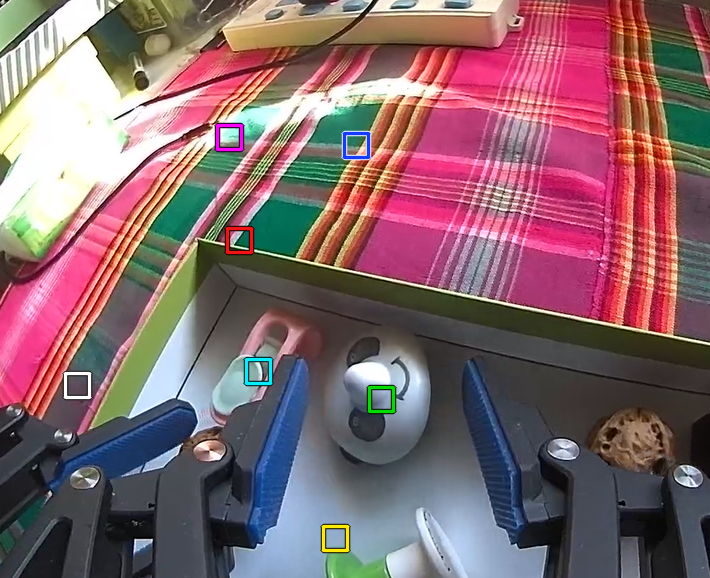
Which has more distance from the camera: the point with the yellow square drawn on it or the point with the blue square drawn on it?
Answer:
The point with the blue square drawn on it.
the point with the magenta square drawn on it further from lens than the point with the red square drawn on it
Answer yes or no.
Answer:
Yes.
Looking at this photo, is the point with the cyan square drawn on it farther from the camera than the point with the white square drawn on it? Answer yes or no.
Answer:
No.
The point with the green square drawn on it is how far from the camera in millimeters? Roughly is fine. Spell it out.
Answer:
One hundred twenty-four millimetres.
